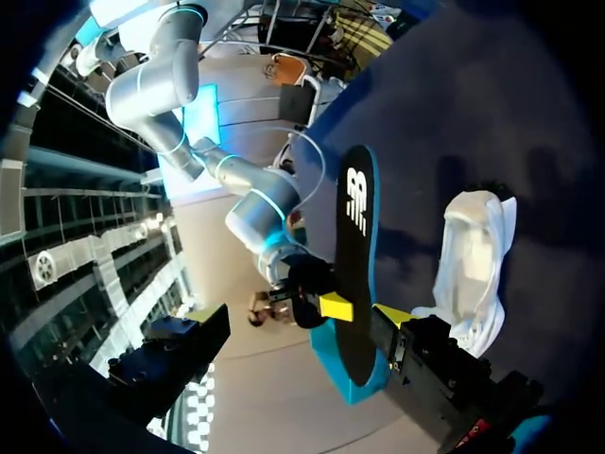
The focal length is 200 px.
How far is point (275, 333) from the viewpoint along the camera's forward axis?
2.326 meters

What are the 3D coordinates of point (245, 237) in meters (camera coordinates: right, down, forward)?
(-0.120, 0.013, 0.421)

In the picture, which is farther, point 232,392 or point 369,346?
point 232,392

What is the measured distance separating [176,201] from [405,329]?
2.432 meters

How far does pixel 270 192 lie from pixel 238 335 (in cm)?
239.8

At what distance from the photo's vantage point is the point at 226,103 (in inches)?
62.29

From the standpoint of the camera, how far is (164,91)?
0.682 ft

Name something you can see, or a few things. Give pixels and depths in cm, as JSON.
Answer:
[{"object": "insole", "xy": [354, 255], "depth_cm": 17.7}]

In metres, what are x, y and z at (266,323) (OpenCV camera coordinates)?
(-0.453, 1.205, 2.395)

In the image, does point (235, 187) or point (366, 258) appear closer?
point (366, 258)

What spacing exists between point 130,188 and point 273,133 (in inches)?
224.21

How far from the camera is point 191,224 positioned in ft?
6.883

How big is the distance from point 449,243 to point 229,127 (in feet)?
7.156

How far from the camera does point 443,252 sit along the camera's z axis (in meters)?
0.207

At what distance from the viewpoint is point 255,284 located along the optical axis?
249.0cm

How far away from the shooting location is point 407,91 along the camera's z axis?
26.6 centimetres

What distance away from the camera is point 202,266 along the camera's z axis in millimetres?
2257

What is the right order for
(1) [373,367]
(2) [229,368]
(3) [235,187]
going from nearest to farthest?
(1) [373,367], (3) [235,187], (2) [229,368]
